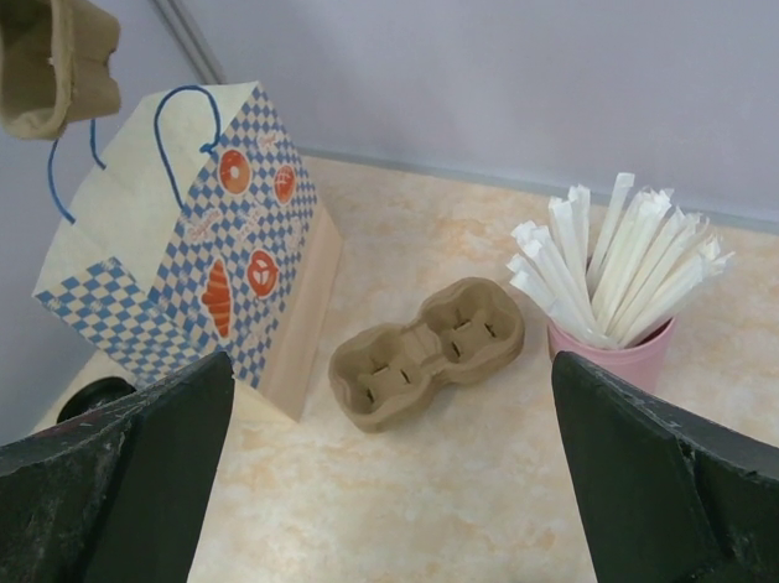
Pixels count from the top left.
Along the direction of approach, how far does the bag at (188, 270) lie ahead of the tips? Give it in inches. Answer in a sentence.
The remaining forward travel before the fingers are even with the bag at (188, 270) is 9.4 inches.
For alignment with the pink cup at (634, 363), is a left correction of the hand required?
nope
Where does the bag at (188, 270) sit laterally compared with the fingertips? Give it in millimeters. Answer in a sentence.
The lateral move that lines the hand up with the bag at (188, 270) is 189 millimeters to the left.
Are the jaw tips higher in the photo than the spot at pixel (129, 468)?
Yep.
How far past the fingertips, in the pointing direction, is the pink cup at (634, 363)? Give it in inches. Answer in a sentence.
Measured along the approach axis, the fingertips are short of the pink cup at (634, 363) by 6.3 inches.
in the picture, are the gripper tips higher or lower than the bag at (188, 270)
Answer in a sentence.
In the picture, the gripper tips appear lower than the bag at (188, 270).
